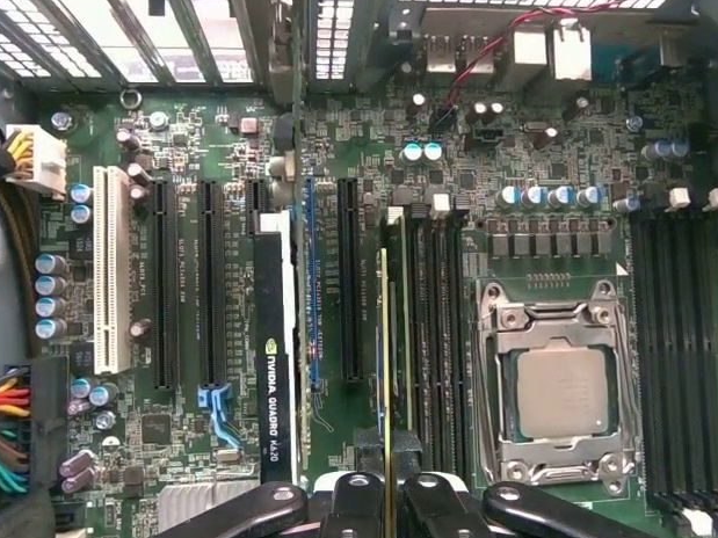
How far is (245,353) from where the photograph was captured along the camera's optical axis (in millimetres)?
205

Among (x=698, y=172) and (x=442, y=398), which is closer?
(x=442, y=398)

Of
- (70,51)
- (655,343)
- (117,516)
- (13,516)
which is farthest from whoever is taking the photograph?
(655,343)

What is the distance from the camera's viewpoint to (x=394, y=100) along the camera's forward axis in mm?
220

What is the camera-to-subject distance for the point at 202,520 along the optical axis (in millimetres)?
86

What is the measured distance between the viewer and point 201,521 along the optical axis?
0.281 ft

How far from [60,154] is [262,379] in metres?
0.14

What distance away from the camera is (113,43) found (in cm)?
17.2

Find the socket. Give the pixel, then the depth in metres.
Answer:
[553, 391], 0.211 metres

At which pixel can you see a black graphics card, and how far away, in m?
(274, 339), 0.138 m

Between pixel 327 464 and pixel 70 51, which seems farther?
pixel 327 464

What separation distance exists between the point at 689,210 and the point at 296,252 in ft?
0.64

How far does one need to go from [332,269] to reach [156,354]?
0.08m

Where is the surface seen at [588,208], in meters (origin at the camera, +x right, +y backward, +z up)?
(0.113, -0.226, 0.030)

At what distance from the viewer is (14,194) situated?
18.5 centimetres

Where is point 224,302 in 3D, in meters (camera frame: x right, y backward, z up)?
(-0.059, -0.202, -0.015)

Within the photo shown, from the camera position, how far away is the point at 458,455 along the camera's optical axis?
0.688 ft

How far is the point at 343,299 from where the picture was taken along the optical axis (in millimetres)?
205

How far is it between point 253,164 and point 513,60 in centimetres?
12.3
